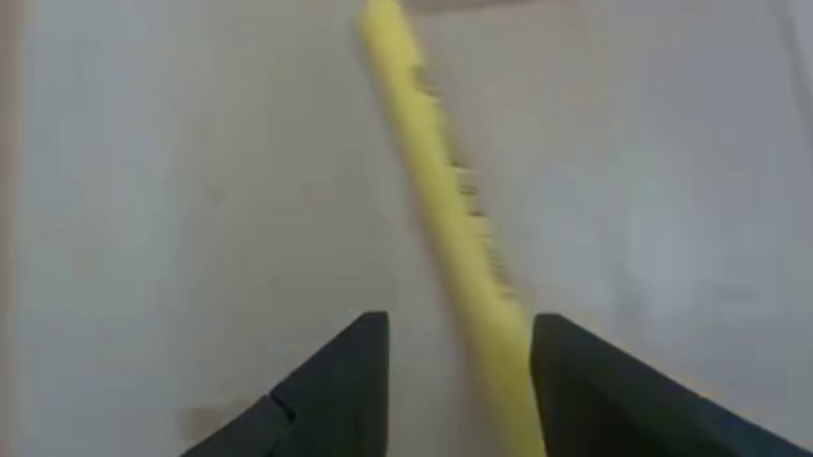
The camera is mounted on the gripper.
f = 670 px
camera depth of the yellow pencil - 4.9 inches
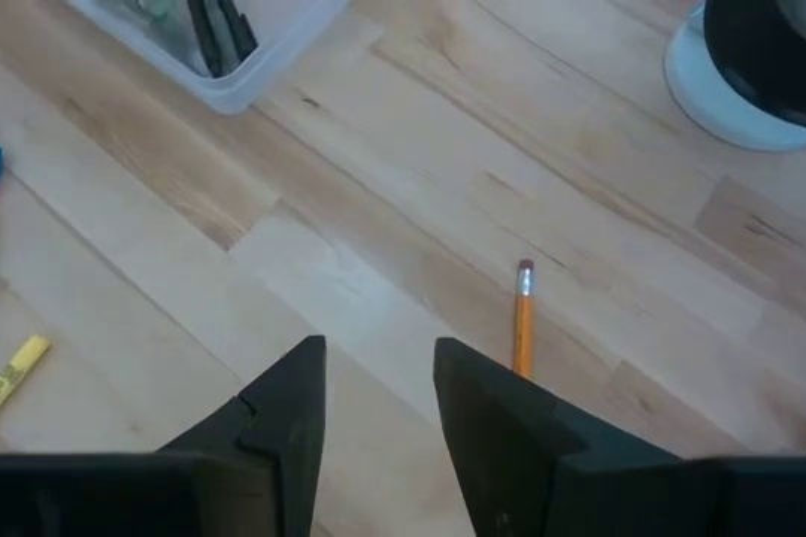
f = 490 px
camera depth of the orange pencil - 10.1 inches
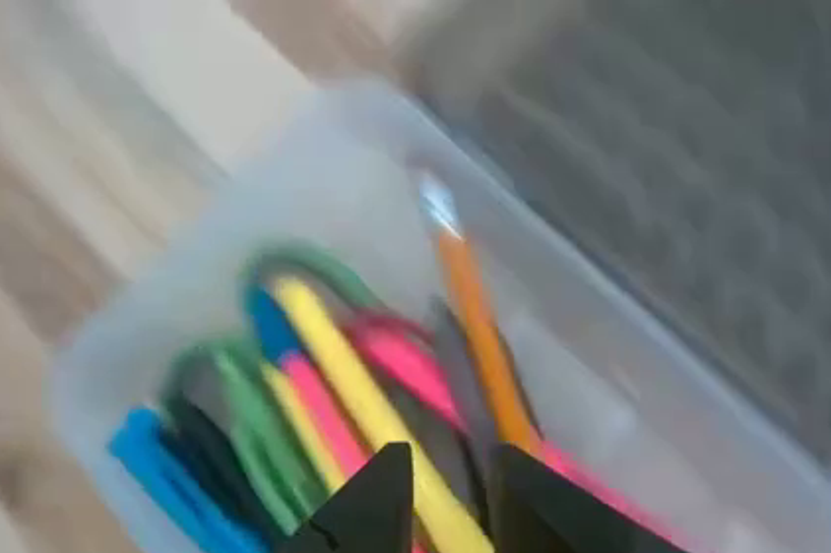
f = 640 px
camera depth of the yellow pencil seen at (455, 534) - 6.2 inches
